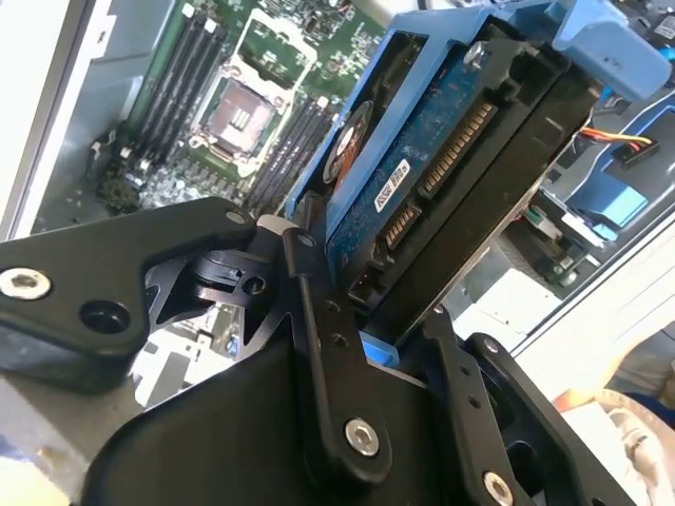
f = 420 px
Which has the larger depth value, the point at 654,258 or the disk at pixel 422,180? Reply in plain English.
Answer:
The point at 654,258 lies farther out.
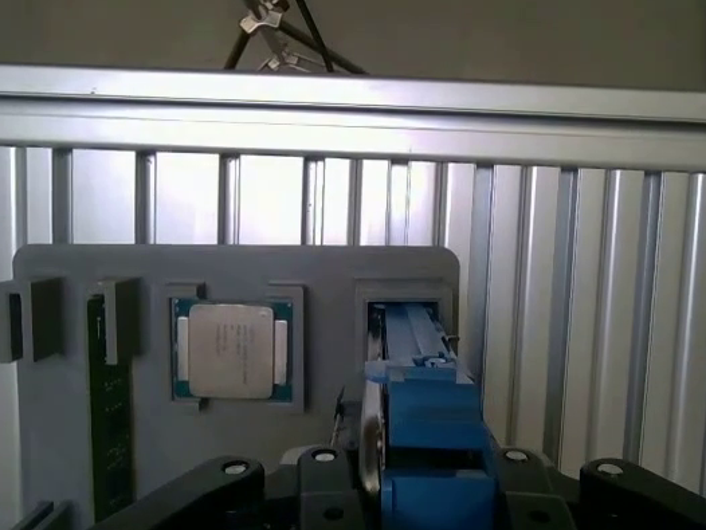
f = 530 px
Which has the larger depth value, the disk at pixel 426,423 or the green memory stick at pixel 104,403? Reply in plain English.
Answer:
The green memory stick lies farther out.
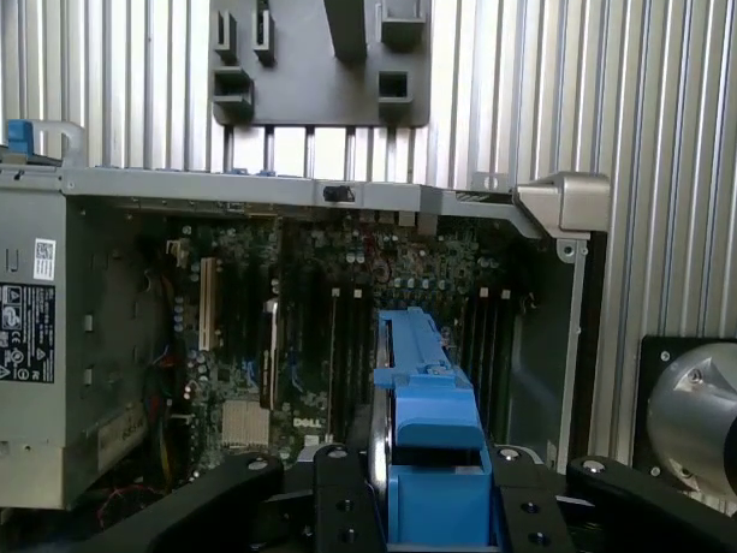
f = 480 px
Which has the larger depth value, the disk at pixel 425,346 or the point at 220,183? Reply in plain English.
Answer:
The point at 220,183 lies farther out.
